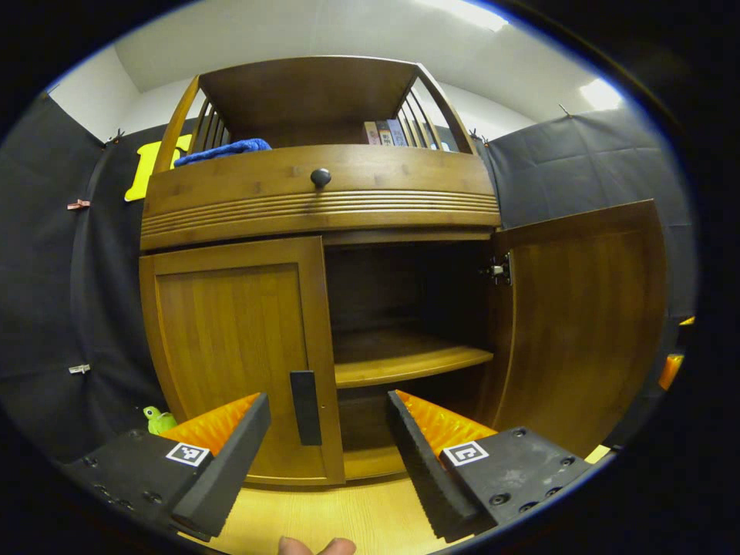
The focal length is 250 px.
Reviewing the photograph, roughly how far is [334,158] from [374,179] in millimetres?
68

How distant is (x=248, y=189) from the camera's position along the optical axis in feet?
0.949

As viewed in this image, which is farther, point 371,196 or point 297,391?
point 371,196

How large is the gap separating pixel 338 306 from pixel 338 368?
320 mm

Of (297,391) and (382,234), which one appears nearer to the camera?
(297,391)

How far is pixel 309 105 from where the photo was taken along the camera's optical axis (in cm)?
57.9

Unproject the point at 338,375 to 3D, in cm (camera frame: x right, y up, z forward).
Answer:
(-4.2, -16.6, 33.7)

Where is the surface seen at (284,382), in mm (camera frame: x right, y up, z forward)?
(-112, -165, 294)

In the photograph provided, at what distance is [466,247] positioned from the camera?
442 millimetres

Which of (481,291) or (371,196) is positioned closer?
(371,196)

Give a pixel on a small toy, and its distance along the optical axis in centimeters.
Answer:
(160, 421), 31.1 centimeters

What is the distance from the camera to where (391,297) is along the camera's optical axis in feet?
2.312

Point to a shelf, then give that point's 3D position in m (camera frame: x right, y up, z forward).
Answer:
(405, 358), at (0.065, -0.155, 0.397)

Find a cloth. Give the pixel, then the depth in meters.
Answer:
(222, 150), 0.321 meters

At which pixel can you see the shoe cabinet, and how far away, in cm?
[321, 200], 30.8 cm

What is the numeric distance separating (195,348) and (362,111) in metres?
0.868

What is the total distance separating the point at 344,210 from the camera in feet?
1.025

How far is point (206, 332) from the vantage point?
27.1 centimetres

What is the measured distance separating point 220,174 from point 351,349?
1.394 feet

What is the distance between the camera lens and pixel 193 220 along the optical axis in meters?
0.269

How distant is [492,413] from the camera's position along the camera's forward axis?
33.6cm
